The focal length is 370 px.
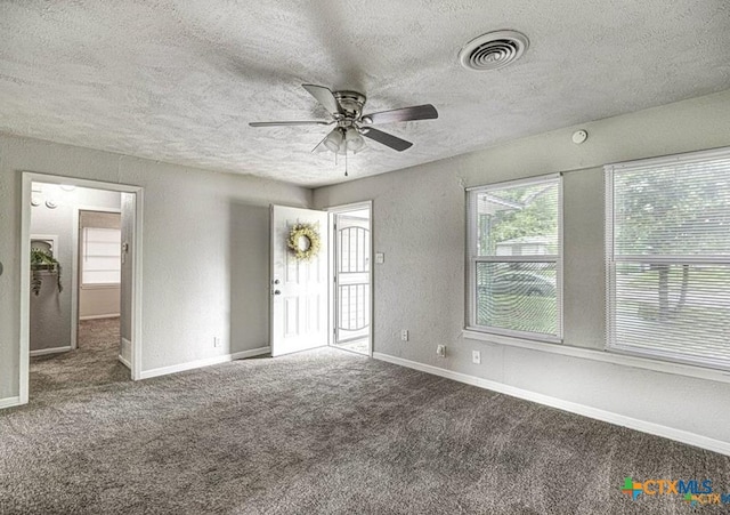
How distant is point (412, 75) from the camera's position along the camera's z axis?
226 cm

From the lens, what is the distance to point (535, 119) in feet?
9.68

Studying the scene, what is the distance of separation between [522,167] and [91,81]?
3.40 metres

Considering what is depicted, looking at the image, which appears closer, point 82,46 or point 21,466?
point 82,46

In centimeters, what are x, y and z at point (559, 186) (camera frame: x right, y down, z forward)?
(169, -61, 318)

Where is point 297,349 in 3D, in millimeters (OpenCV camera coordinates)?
(-939, 1278, 5074)

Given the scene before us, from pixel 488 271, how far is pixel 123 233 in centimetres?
448

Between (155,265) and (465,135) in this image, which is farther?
(155,265)

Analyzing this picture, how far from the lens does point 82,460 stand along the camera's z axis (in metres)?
2.36

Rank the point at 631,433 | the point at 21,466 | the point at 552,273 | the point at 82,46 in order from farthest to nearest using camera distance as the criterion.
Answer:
the point at 552,273, the point at 631,433, the point at 21,466, the point at 82,46

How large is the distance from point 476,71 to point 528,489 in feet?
7.99

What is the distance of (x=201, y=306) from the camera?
14.6 feet

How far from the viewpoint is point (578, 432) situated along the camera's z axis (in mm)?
2723

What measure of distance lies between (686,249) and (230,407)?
375 cm

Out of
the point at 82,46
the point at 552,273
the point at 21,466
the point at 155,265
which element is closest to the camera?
the point at 82,46

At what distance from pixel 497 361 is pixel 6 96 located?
444cm

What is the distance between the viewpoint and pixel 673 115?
2637mm

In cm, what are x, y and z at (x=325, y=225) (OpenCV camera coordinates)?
(-58, -47, 545)

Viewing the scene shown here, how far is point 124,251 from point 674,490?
5576mm

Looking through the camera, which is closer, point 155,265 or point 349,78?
point 349,78

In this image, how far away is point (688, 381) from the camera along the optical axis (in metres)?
2.56

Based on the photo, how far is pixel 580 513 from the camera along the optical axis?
1876mm

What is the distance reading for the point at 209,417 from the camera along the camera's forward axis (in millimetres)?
3006
